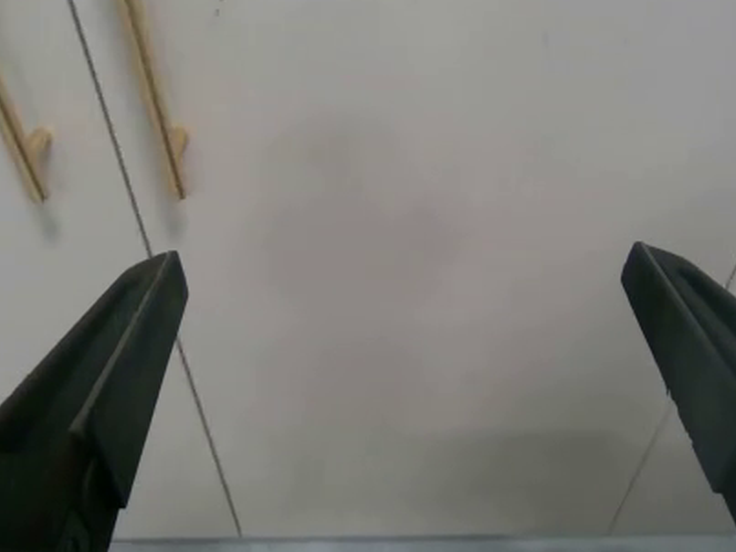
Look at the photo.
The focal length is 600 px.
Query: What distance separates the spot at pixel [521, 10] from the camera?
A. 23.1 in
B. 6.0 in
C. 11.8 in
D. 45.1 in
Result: C
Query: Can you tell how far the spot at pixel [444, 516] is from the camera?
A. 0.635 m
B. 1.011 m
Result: A
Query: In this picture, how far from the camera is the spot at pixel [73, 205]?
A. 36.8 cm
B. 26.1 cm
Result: A
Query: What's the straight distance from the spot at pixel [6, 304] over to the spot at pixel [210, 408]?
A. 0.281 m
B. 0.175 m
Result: B
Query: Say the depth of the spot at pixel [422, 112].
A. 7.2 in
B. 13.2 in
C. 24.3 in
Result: B
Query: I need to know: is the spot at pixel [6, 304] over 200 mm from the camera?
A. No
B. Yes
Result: B
